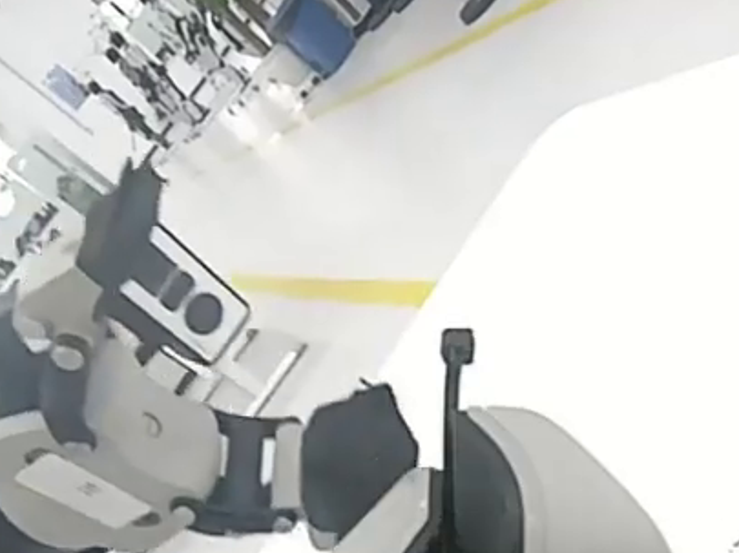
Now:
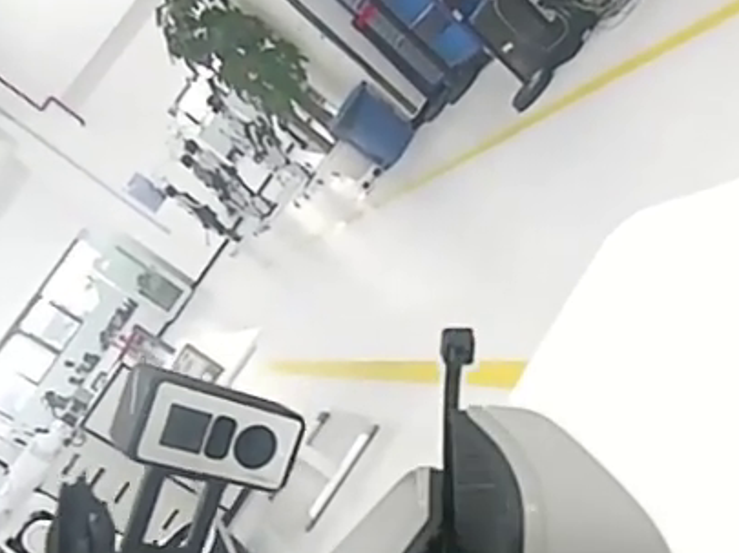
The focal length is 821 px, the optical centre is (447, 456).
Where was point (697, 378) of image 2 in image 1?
[617, 272]
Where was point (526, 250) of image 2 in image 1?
[465, 171]
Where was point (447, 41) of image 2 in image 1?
out of view
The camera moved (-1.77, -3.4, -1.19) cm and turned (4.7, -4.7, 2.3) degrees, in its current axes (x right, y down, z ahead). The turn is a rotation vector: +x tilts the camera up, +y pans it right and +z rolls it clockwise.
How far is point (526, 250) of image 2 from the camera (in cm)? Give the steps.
Same point in image 1: (465, 171)
Lens distortion: small
Corrected for the turn = (465, 171) rotated by (-4.7, 4.7, -2.3) degrees = (521, 242)
Shift in y = 242 - 250 = -8 px, too small to triangulate
Depth by eye ≈ 290.2 cm
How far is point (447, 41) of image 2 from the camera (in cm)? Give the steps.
Same point in image 1: out of view, so can't triangulate
Depth by eye ≈ 453.3 cm
